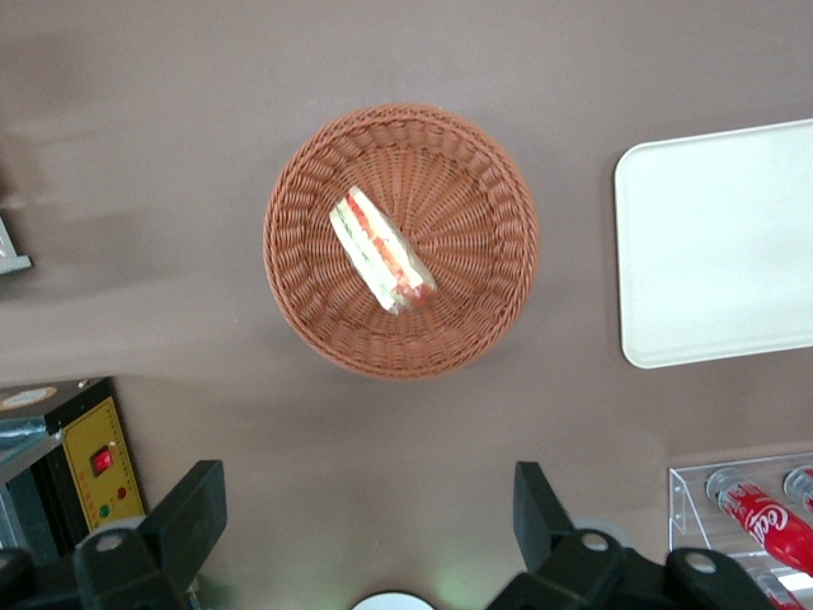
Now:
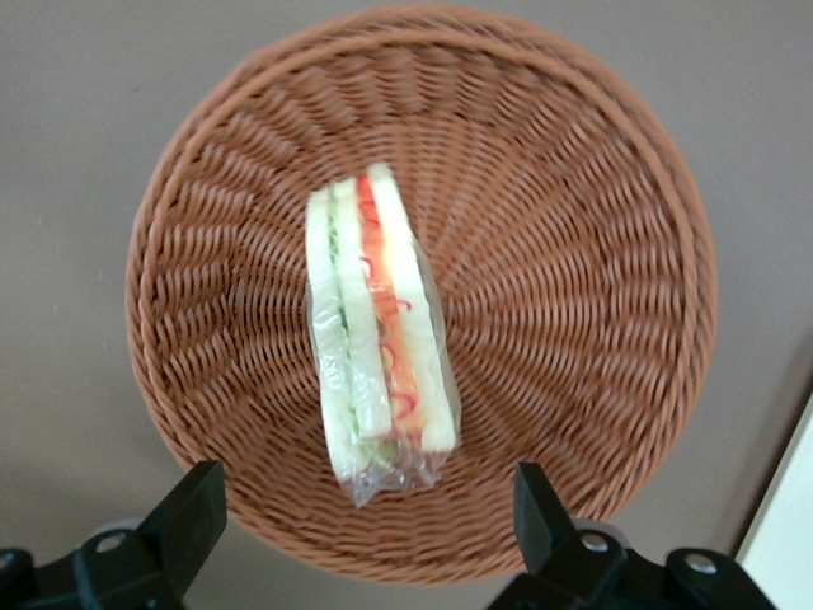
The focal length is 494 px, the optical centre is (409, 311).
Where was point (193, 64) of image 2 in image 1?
[251, 179]
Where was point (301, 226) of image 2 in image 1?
[331, 230]
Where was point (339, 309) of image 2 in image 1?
[361, 253]
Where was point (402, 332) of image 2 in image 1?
[388, 250]
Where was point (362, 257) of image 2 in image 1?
[362, 229]
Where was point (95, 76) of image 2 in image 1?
[213, 205]
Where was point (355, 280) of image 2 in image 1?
[363, 239]
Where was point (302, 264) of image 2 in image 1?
[339, 247]
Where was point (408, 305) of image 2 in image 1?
[387, 239]
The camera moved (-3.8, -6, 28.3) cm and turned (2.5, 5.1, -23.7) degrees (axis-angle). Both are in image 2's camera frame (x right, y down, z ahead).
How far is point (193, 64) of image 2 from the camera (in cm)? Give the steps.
Same point in image 1: (251, 179)
Lens distortion: small
With the camera's turn undone = (251, 179) rotated by (-2.5, -5.1, 23.7) degrees = (269, 136)
Disparity in x = 269 - 193 = 76 px
Pixels from centre = 269 - 409 = -140 px
Depth = (focal length * move right - pixels from centre * move ahead) / disparity = (494 * (-3.8) - (-140) * 28.3) / 76 = (-1877.2 - (-3962)) / 76 = 2084.8 / 76 = 27.4 cm
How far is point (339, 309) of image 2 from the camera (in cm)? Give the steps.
Same point in image 1: (361, 253)
Lens distortion: small
With the camera's turn undone = (361, 253) rotated by (-2.5, -5.1, 23.7) degrees = (341, 250)
Disparity in y = 250 - 309 = -59 px
Pixels from centre = 250 - 311 = -61 px
Depth = (focal length * move down - pixels from centre * move ahead) / disparity = (494 * (-6) - (-61) * 28.3) / (-59) = (-2964 - (-1726.3)) / (-59) = -1237.7 / (-59) = 21.0 cm
